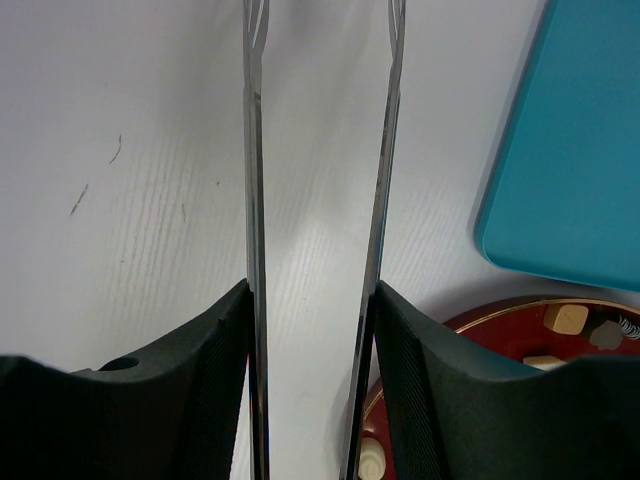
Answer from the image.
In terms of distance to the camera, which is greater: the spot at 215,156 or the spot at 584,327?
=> the spot at 584,327
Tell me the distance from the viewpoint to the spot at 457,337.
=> around 94 mm
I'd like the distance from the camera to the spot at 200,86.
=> around 233 mm
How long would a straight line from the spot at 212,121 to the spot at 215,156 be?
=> around 21 mm
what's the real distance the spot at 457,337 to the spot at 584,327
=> around 258 mm
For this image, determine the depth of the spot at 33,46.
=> around 220 mm
